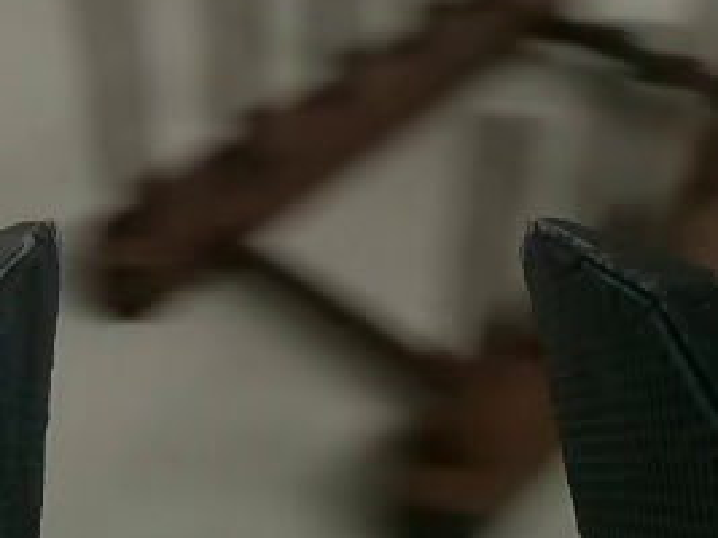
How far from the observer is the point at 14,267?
8.5cm

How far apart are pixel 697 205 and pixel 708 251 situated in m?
0.017

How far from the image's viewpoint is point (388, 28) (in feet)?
1.192

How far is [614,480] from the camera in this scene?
0.301 ft

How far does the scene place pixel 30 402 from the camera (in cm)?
8.9

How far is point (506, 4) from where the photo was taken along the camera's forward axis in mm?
344

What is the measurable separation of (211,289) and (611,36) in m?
0.159

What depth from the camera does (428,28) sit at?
335 millimetres

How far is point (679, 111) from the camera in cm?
33.5

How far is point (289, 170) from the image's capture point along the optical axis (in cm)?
28.0

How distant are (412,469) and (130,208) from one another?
0.098 metres

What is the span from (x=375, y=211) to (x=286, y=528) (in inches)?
4.09

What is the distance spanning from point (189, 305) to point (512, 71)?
14.4cm

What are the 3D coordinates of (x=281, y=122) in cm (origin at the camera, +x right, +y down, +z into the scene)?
(-2.2, -4.1, 29.4)

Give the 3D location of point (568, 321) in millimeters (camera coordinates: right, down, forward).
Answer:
(19, 5, 102)

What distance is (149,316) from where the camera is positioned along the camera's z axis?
260mm

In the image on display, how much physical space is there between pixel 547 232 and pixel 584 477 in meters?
0.023

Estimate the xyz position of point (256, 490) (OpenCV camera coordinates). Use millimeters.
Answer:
(-22, 46, 225)
